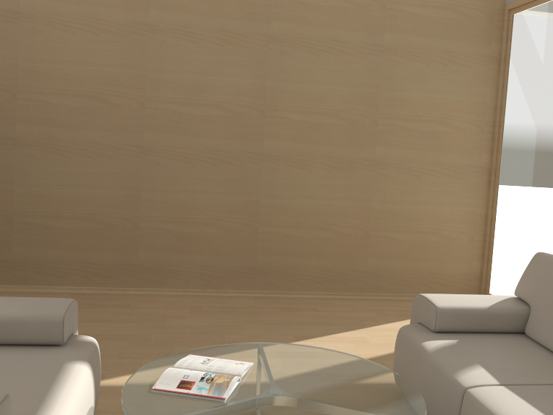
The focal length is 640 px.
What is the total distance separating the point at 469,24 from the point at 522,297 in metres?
3.05

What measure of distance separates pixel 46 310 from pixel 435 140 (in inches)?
153

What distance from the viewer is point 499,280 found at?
5.60m

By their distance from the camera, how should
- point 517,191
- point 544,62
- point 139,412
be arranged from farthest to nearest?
point 517,191 > point 544,62 > point 139,412

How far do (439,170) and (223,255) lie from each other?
2066mm

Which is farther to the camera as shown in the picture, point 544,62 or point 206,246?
point 206,246

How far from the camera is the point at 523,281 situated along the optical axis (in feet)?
11.4

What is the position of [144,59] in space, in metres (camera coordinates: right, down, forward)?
(-1.09, -1.21, 5.28)

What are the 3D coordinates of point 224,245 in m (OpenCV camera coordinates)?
(-0.45, 0.33, 5.55)

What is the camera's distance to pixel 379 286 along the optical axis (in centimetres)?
577

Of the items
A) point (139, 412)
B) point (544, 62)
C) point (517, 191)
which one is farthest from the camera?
point (517, 191)

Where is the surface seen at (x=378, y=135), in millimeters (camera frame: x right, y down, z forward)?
(900, -635, 5612)

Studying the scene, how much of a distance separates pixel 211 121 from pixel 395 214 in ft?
5.98

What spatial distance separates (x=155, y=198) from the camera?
5425mm

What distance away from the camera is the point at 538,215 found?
16.4 feet

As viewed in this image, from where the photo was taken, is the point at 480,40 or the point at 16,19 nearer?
the point at 16,19

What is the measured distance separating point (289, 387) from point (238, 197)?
3021 mm

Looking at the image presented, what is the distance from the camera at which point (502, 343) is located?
125 inches

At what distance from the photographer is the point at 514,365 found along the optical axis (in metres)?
2.88

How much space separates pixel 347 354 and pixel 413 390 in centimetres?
48

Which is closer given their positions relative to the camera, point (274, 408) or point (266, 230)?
point (274, 408)

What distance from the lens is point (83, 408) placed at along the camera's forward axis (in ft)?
8.02

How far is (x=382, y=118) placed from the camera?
5.60 m
